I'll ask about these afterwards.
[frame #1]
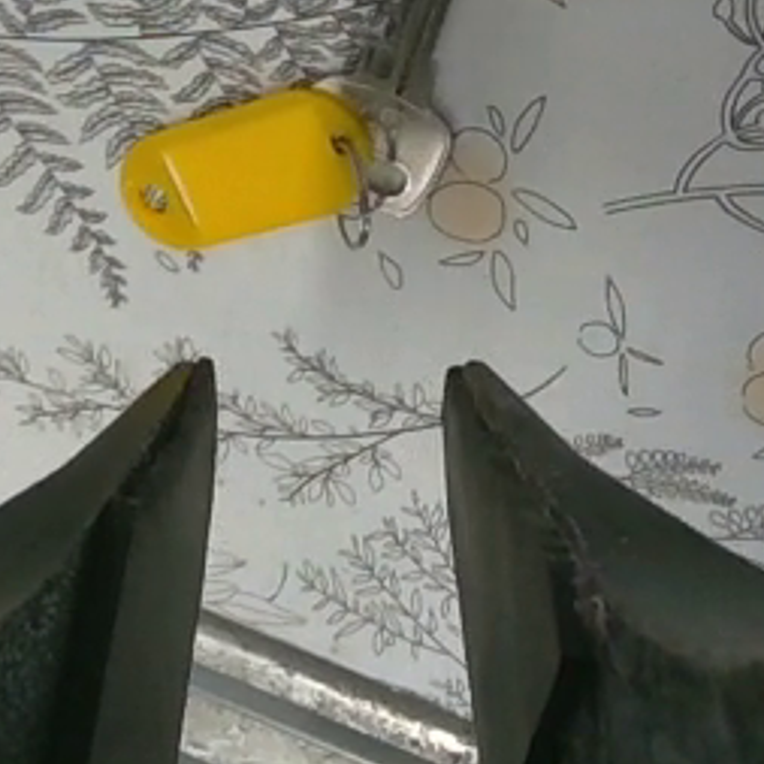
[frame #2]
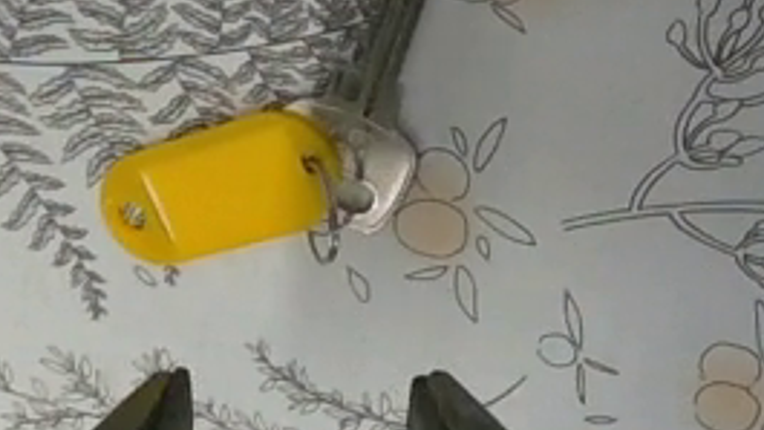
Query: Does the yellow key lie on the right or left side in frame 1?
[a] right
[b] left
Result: b
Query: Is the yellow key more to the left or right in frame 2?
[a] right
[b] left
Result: b
